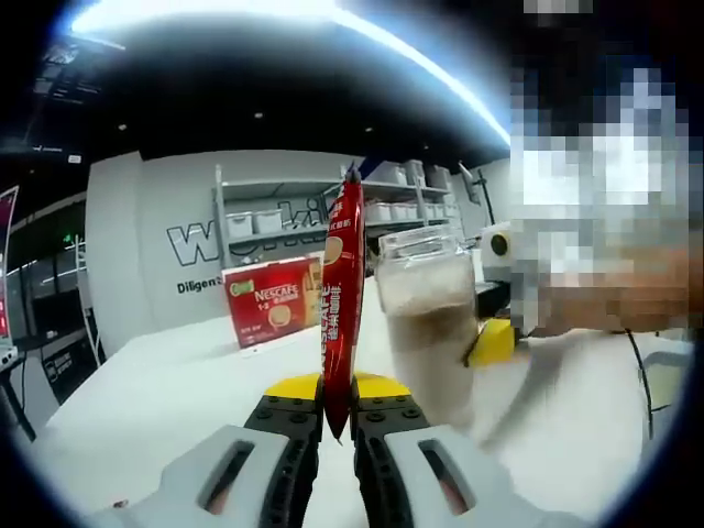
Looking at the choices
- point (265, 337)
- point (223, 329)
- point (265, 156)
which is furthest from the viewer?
point (265, 156)

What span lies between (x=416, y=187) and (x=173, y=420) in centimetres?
390.8

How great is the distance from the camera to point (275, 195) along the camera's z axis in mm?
2683

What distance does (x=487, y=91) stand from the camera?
1924mm

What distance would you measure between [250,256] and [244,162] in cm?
124.5

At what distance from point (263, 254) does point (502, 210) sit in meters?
4.592

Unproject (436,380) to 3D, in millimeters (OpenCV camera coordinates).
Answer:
(70, 86, 149)

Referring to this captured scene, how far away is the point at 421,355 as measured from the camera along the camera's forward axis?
0.496 ft

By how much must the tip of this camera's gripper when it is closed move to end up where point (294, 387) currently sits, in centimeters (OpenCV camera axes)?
(-1.8, 0.1, -3.7)

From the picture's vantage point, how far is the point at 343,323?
91mm

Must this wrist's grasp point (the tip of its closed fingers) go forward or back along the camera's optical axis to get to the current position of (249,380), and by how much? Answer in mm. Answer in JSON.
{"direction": "forward", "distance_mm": 187}

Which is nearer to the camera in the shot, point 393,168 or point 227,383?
point 227,383

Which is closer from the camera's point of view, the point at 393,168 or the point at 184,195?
the point at 184,195

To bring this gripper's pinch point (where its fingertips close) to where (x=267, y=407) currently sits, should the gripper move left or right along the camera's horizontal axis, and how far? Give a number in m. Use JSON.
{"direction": "left", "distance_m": 0.025}

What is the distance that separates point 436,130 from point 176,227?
13.250ft

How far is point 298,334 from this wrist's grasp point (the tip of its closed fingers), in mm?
422

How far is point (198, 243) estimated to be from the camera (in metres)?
2.250

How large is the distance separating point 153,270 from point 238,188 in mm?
1322

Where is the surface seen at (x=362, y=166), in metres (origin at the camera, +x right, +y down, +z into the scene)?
(0.337, -1.716, 3.755)

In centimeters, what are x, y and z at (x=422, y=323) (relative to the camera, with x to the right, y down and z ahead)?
(5.3, 3.9, 14.4)

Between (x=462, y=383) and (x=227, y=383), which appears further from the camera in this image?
(x=227, y=383)

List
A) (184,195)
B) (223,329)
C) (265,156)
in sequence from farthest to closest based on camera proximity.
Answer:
(265,156) > (184,195) > (223,329)

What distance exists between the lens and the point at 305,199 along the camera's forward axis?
307.1 centimetres

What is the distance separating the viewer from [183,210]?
2.140m

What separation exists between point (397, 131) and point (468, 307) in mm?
3735

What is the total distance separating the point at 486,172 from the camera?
4.165 metres

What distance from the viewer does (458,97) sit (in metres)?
2.209
